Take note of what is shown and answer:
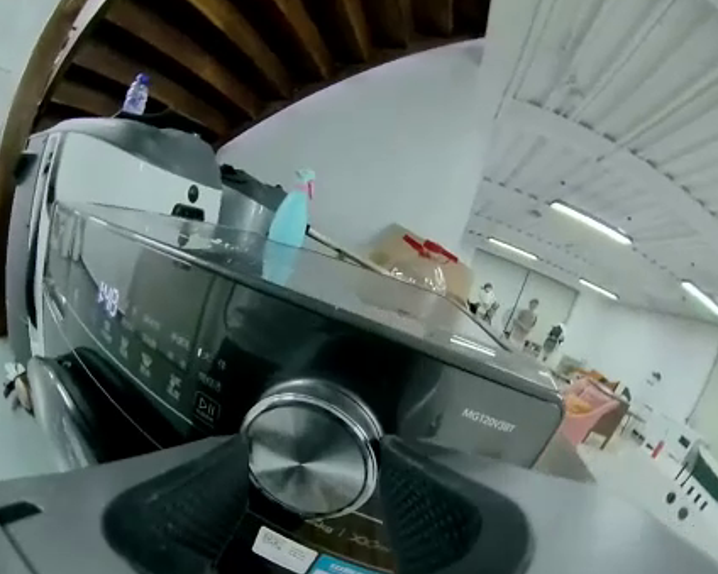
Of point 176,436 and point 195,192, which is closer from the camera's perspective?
point 176,436

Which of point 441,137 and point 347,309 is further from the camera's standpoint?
point 441,137

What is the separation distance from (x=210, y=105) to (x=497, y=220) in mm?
5095

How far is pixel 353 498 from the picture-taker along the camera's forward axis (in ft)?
0.27

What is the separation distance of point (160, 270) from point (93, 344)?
0.10 meters

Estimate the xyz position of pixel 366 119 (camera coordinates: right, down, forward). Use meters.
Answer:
(0.075, -1.067, 1.524)

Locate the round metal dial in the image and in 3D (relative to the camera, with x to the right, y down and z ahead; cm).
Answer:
[309, 454], at (-1.8, 6.4, 8.5)

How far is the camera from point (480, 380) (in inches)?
4.02

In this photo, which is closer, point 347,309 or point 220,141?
point 347,309

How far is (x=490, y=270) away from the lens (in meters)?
6.15

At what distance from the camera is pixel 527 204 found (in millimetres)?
3767

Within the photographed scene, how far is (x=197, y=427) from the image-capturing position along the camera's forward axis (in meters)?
0.11

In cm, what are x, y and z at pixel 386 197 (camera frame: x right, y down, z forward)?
(18.3, -56.7, 161.8)

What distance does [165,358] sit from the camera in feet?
0.39

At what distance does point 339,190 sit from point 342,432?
5.527 feet

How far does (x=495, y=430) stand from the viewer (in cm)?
9.6

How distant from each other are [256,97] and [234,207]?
103.7 centimetres

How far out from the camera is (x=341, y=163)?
1593mm
